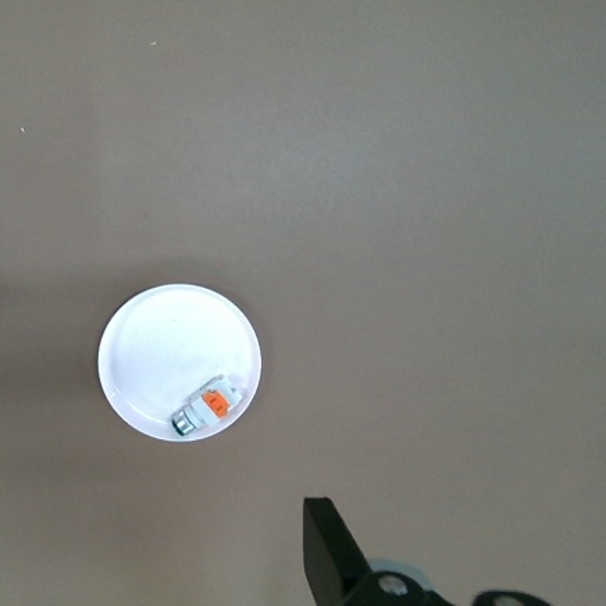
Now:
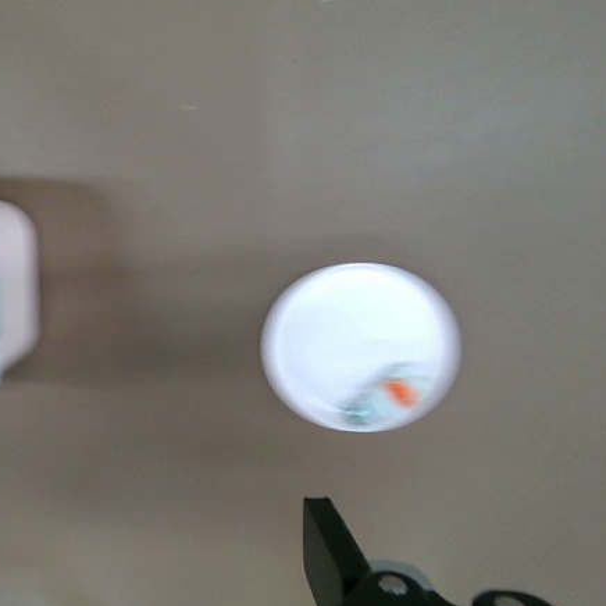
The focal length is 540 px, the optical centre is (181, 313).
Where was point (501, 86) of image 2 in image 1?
[295, 135]
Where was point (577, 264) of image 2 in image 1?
[357, 289]
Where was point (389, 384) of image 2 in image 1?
[207, 396]
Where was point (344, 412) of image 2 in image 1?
[169, 423]
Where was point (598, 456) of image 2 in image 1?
[378, 452]
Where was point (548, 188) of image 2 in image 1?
[334, 223]
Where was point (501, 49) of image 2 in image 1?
[294, 103]
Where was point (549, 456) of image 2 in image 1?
[342, 455]
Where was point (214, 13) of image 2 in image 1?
[45, 42]
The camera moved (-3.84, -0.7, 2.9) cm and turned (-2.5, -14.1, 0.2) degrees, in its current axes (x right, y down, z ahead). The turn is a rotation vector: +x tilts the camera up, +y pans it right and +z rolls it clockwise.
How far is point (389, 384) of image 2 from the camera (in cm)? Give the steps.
In image 1: (207, 396)
Lens distortion: small
Without the rotation = (207, 396) rotated by (2.5, 14.1, -0.2) degrees = (344, 375)
Shift in x = 344 - 389 = -45 px
Pixels from centre = 344 - 181 = 163 px
Depth = (focal length · move right - pixels from centre · move ahead) / shift = (540 · (-3.84) - 163 · 2.9) / (-45) = (-2073.6 - 472.7) / (-45) = -2546.3 / (-45) = 56.6 cm
